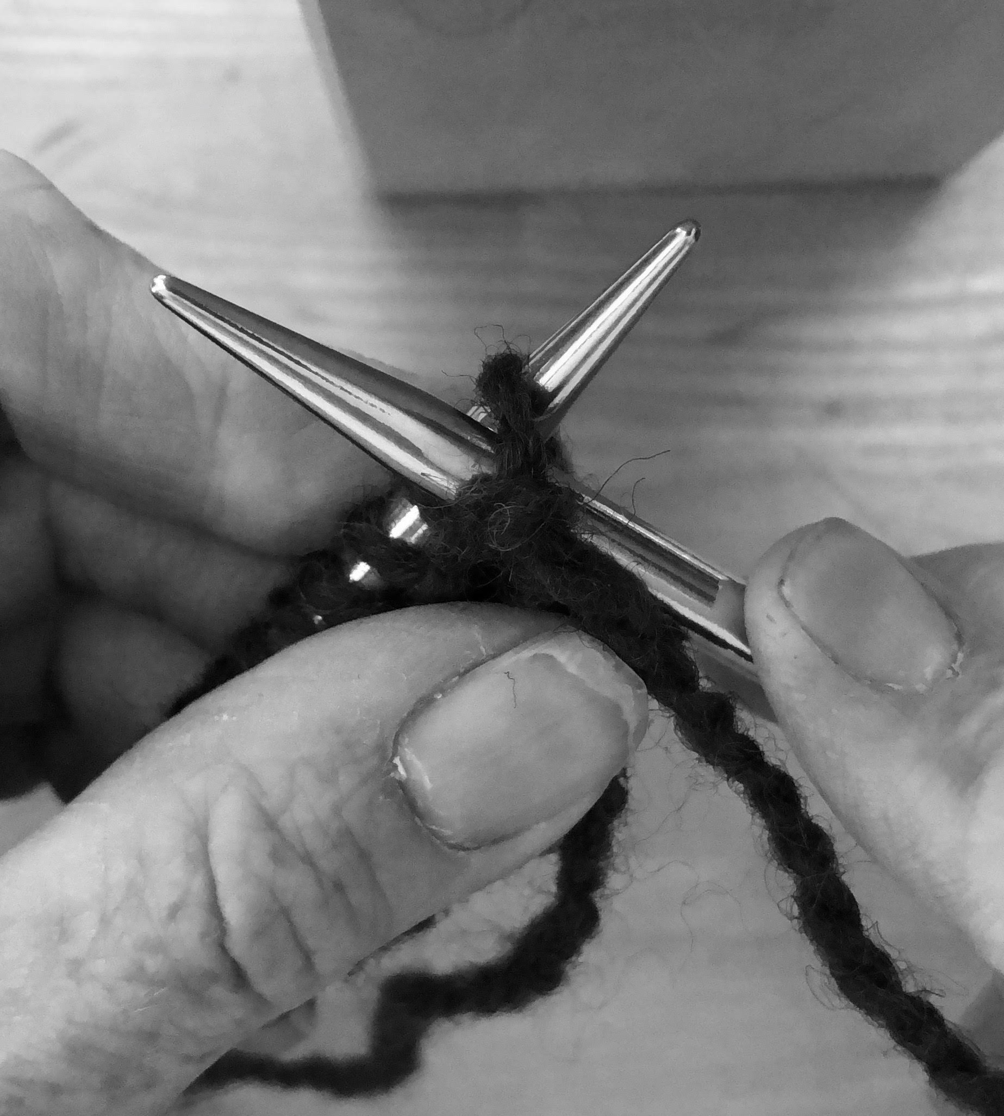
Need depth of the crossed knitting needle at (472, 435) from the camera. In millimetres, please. About 99 mm from the camera.
